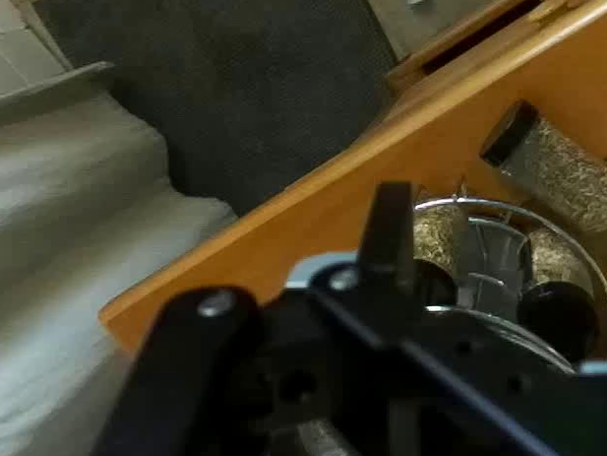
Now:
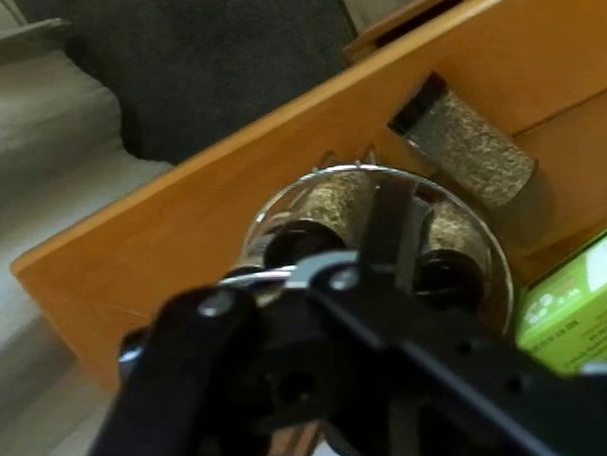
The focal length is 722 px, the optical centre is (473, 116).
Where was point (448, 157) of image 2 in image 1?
[542, 185]
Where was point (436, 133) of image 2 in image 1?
[529, 162]
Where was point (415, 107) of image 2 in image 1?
[510, 138]
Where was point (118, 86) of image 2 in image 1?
[163, 125]
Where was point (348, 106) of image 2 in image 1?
[436, 139]
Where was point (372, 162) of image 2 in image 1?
[463, 195]
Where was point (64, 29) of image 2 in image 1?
[109, 71]
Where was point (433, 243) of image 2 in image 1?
[539, 275]
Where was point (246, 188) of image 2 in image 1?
[334, 227]
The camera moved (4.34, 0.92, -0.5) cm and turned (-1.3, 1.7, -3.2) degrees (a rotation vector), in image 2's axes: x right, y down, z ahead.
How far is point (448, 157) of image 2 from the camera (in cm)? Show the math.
In image 1: (542, 185)
Lens distortion: small
With the camera's turn undone = (542, 185) rotated by (1.3, -1.7, 3.2) degrees = (517, 171)
Disparity in x = 517 - 448 = 69 px
Pixels from centre = 517 - 473 = 44 px
Depth = (focal length × move right - pixels from centre × move ahead) / disparity = (722 × 4.34 - 44 × (-0.5)) / 69 = (3133.48 - (-22)) / 69 = 3155.48 / 69 = 45.7 cm
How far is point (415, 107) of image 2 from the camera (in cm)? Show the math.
In image 1: (510, 138)
Lens distortion: small
With the camera's turn undone = (510, 138) rotated by (1.3, -1.7, 3.2) degrees = (488, 123)
Disparity in x = 488 - 415 = 73 px
Pixels from centre = 488 - 473 = 15 px
Depth = (focal length × move right - pixels from centre × move ahead) / disparity = (722 × 4.34 - 15 × (-0.5)) / 73 = (3133.48 - (-7.5)) / 73 = 3140.98 / 73 = 43.0 cm
